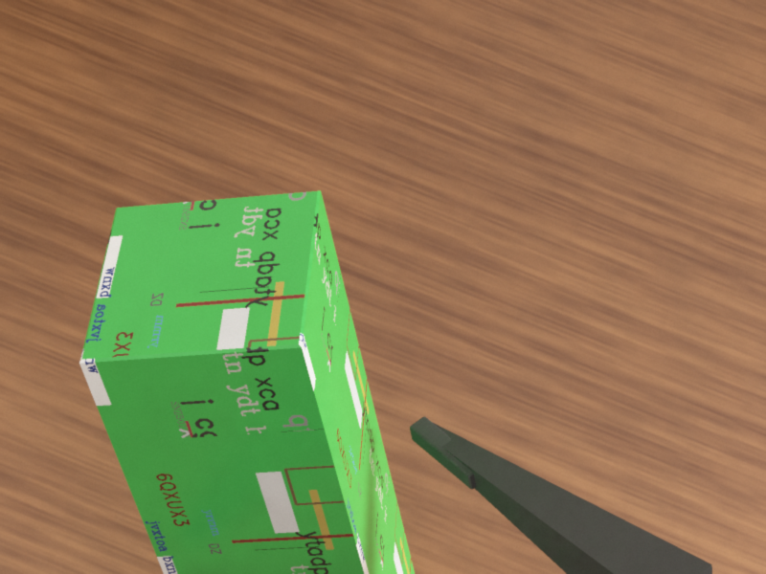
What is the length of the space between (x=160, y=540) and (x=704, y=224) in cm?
35.7

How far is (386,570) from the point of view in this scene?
2.186 ft

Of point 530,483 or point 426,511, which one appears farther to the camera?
point 426,511

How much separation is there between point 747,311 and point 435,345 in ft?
0.479

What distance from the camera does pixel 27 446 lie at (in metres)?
0.820

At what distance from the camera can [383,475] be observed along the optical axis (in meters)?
0.676

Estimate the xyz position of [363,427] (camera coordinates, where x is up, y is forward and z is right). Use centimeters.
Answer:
(-4.8, 64.1, -0.7)

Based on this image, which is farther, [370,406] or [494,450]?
[494,450]

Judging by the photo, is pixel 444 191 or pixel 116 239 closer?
pixel 116 239

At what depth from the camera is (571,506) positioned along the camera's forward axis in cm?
60.4

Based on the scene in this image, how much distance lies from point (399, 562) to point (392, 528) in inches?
0.75

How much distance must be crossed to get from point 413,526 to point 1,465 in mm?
183

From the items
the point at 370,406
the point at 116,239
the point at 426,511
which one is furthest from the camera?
the point at 426,511

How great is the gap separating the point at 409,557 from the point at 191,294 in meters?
0.198

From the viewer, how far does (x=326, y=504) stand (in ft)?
1.957

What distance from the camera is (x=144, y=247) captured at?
0.587 meters

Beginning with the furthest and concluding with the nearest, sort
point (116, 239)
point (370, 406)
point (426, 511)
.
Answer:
point (426, 511) → point (370, 406) → point (116, 239)

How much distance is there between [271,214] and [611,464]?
11.82 inches

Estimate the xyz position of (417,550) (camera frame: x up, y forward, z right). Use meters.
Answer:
(-0.116, 0.819, 0.015)

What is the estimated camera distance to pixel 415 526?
0.821m

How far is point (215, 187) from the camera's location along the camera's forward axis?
858mm

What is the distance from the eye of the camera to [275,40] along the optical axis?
0.880 m

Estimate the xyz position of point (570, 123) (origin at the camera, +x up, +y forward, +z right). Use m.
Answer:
(0.077, 0.879, 0.088)
